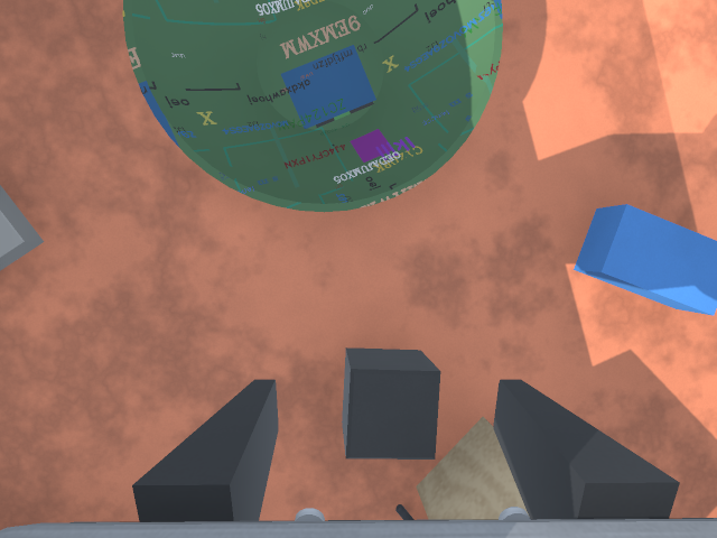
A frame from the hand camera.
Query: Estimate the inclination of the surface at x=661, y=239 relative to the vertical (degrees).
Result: 90
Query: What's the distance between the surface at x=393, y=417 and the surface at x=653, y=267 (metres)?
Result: 0.137
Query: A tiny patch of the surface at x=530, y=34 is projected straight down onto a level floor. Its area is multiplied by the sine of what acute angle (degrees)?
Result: 90
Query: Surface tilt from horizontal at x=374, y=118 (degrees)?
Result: 40
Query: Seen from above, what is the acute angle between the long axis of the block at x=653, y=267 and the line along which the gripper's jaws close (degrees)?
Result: 20
